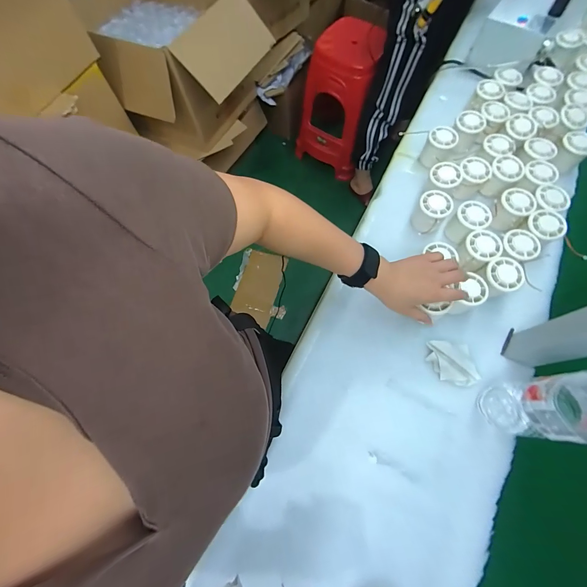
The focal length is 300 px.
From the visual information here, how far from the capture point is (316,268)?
1.41 meters

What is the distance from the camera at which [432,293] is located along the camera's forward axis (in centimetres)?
40.2

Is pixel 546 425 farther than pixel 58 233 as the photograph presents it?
Yes

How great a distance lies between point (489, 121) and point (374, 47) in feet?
2.69

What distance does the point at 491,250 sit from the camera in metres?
0.48

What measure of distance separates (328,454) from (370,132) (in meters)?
1.26

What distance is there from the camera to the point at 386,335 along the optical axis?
1.596ft

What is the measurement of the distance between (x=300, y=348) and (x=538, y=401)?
304mm

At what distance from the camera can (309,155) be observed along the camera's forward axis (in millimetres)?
1612

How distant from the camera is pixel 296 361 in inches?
19.01

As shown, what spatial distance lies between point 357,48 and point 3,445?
1.50 meters

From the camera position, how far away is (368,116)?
1276mm

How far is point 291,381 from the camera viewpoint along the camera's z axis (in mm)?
474

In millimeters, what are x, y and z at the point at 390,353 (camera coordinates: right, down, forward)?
(155, 96, 478)

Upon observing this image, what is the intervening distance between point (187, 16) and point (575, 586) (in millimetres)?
1903

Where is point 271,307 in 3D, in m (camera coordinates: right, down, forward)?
(-0.095, 0.061, 1.296)

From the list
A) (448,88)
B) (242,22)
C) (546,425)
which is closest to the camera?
(546,425)

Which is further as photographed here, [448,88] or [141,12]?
[141,12]

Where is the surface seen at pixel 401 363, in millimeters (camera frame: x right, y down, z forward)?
(170, 110, 472)

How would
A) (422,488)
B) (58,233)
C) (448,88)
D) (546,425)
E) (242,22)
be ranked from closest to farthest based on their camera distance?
(58,233), (546,425), (422,488), (448,88), (242,22)

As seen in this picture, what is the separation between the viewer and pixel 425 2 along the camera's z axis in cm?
68.5

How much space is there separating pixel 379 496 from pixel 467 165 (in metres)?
0.57

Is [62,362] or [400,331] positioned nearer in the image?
[62,362]
